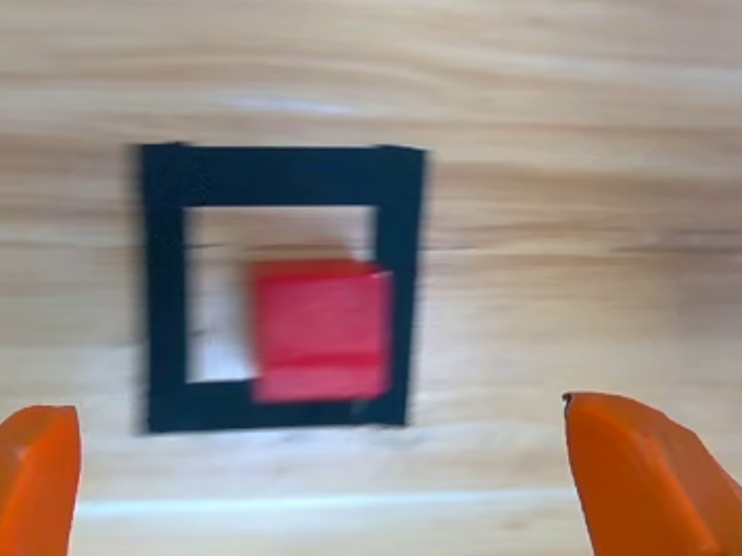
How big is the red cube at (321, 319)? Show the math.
Physical size ≈ 4.8 cm
Edges: (321, 262), (321, 400)
Apparent size = 400 - 262 = 138 px
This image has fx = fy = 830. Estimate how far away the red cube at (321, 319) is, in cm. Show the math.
Distance = focal length * physical size / apparent size = 830 * 4.8 / 138 = 28.9 cm
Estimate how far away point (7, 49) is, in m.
0.26
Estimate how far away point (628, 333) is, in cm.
31.1
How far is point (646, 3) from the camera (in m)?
0.28
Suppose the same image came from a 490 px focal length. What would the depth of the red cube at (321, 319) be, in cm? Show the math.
Distance = focal length * physical size / apparent size = 490 * 4.8 / 138 = 17.0 cm
